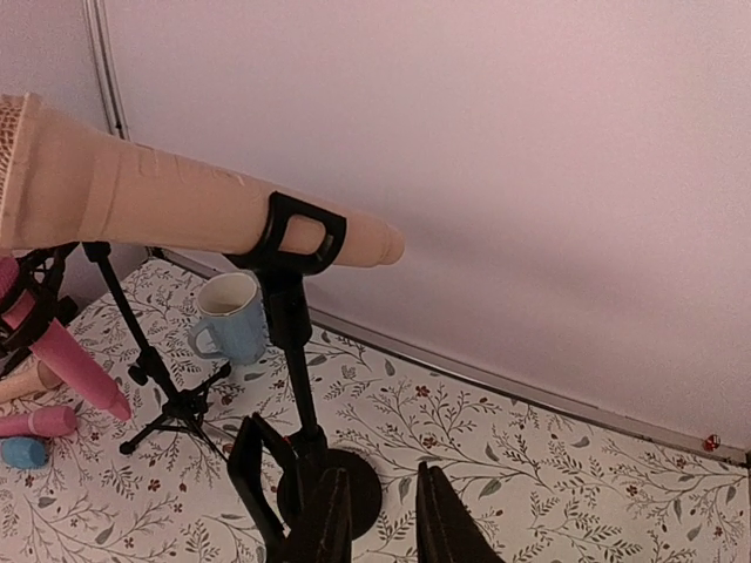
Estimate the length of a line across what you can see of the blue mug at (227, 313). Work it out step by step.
True size ≈ 11.4 cm
Edges: (227, 273), (227, 359)
Size in pixels = 359 − 273 = 86 px
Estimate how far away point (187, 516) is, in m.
0.353
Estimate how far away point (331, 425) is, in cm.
45.9
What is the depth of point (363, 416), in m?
0.469
